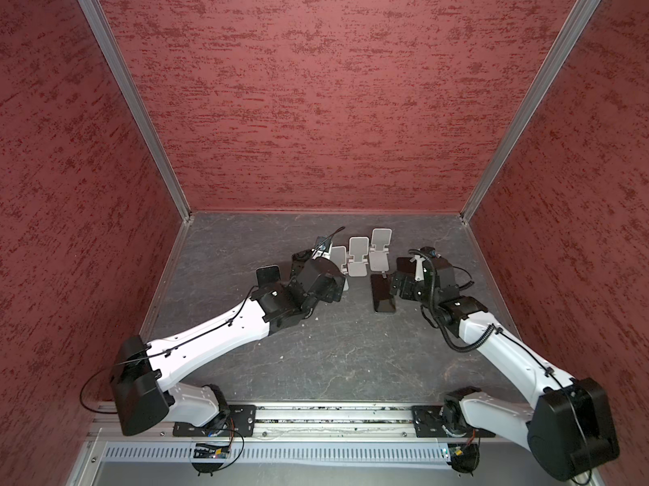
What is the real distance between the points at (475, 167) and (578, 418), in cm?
87.2
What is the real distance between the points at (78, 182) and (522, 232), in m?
1.260
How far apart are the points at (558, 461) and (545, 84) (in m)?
0.927
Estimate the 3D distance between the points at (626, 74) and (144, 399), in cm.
109.5
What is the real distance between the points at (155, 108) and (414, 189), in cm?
95.4
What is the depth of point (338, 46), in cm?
77.7
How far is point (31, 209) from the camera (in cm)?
58.4
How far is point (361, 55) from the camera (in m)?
0.794
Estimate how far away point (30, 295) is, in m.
0.578
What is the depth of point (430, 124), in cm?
95.7
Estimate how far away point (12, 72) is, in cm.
54.5
